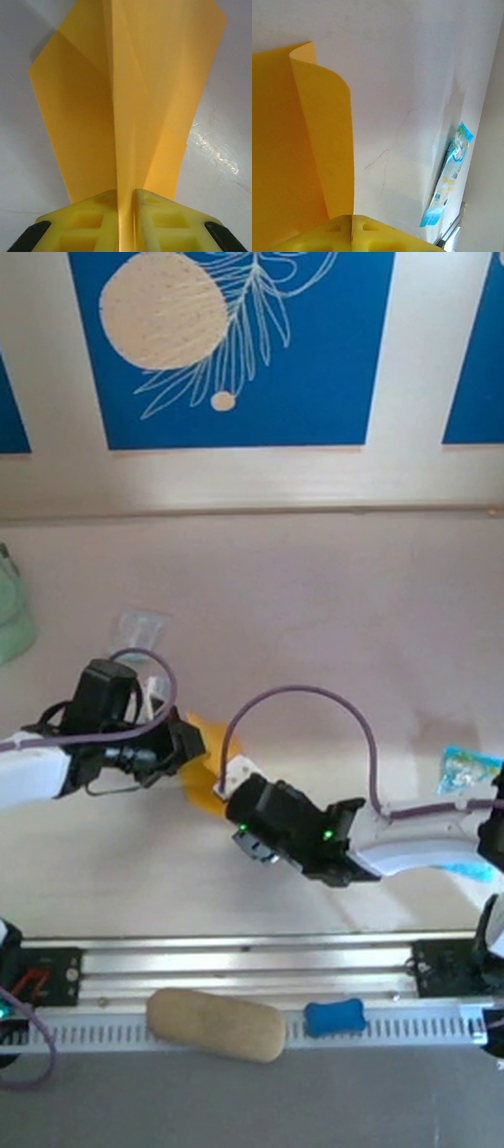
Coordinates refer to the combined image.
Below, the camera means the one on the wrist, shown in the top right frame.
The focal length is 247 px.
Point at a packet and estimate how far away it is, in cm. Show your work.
Position in the image: (447, 177)
Endpoints: (428, 226), (467, 127)
Size in the image = sqrt((467 - 428)^2 + (226 - 127)^2) = 106 px
Real size ≈ 17.7 cm
Distance from the camera = focal length * real size / size in the image = 247 * 17.7 / 106 = 41.2 cm
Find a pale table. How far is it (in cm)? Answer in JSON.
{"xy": [410, 74], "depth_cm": 23.5}
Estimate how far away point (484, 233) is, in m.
0.664
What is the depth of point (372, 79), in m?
0.186
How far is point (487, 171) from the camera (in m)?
0.641
